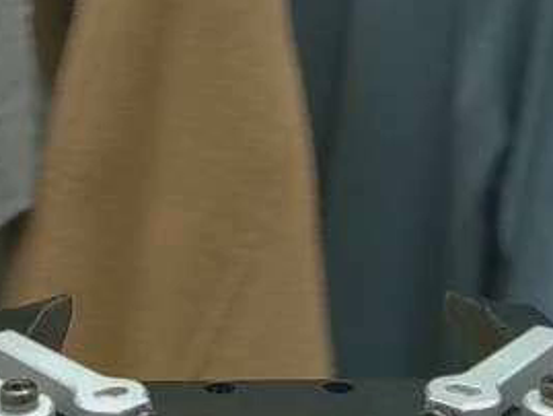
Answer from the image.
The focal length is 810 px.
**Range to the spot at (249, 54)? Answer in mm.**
324

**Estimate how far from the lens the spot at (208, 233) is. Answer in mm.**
331

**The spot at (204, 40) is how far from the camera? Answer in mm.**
329

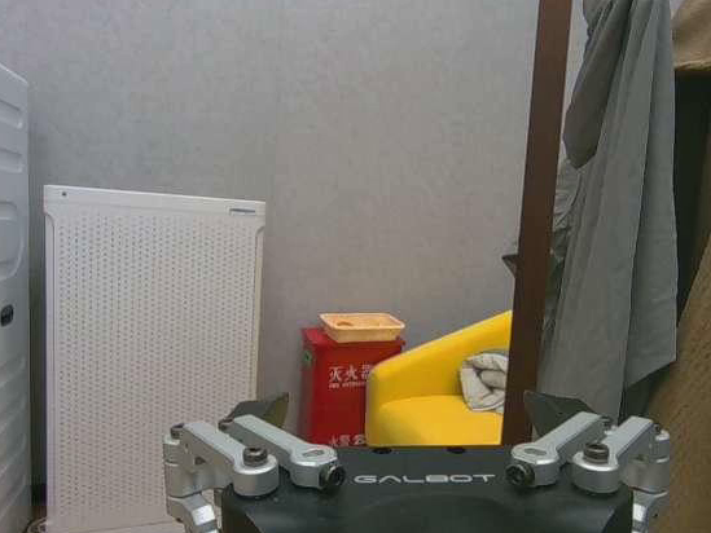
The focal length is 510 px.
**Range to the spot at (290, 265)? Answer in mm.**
1602

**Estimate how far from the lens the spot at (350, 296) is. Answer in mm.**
1677

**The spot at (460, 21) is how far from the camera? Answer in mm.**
1715

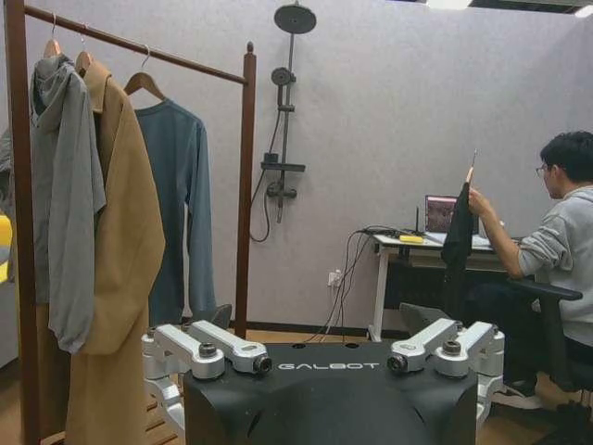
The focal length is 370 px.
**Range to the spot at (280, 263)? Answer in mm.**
2415

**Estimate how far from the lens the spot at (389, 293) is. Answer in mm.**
2232

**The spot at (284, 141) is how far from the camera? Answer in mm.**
2271

